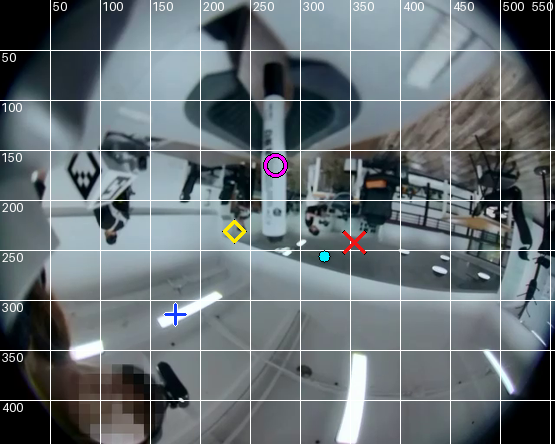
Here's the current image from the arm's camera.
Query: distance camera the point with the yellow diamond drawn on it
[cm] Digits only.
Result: 443
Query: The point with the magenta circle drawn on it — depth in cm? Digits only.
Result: 10
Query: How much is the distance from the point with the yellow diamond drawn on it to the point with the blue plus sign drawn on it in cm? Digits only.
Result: 317
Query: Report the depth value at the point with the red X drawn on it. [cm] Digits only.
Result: 551
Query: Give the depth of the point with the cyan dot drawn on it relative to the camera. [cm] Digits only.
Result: 554
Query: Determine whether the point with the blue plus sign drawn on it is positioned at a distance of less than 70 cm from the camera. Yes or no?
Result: No
